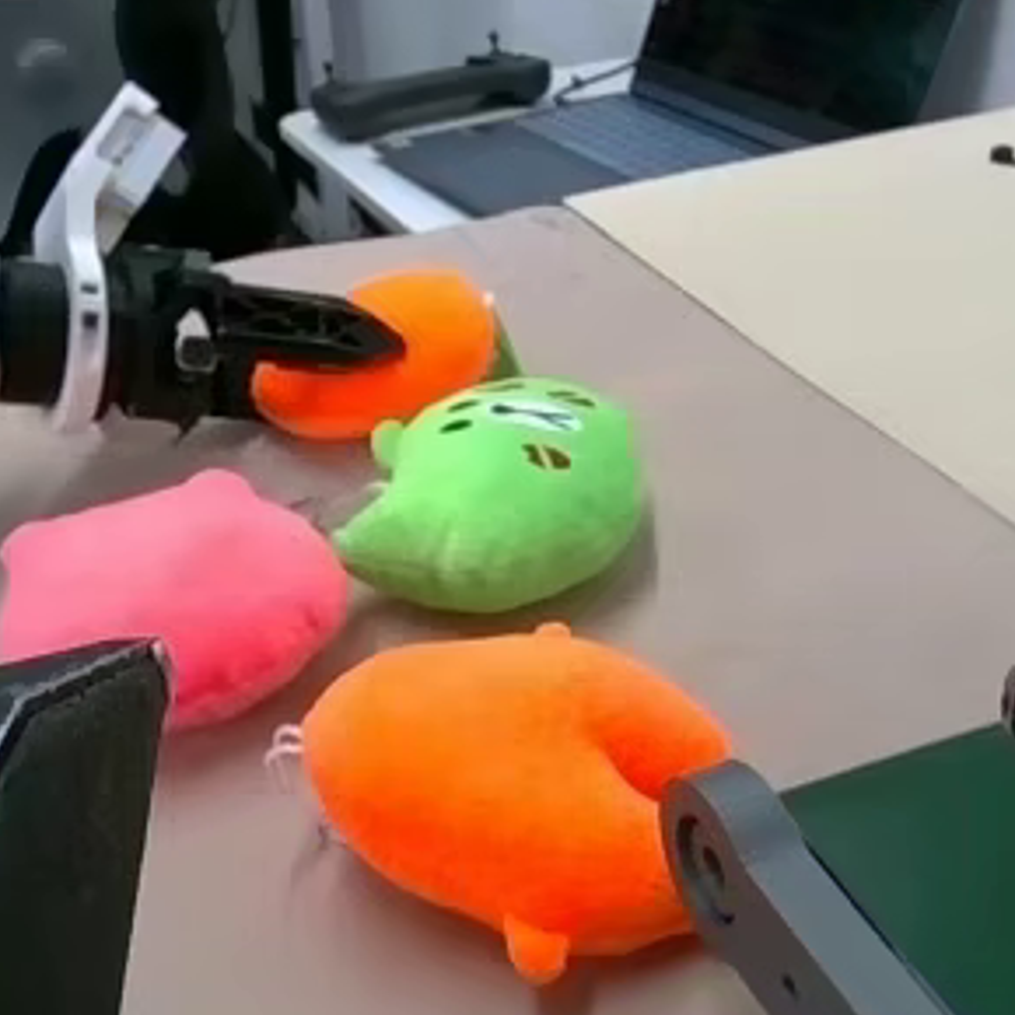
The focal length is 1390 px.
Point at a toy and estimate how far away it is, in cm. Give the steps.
Location: (495, 768)
Edges: (438, 905), (617, 655)
Apparent size = sqrt((617 - 438)^2 + (905 - 655)^2) = 307 px
True size: about 7.4 cm
Depth = focal length * true size / apparent size = 1390 * 7.4 / 307 = 33.5 cm
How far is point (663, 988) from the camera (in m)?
0.314
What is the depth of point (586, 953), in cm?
30.7
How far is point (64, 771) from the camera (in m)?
0.077
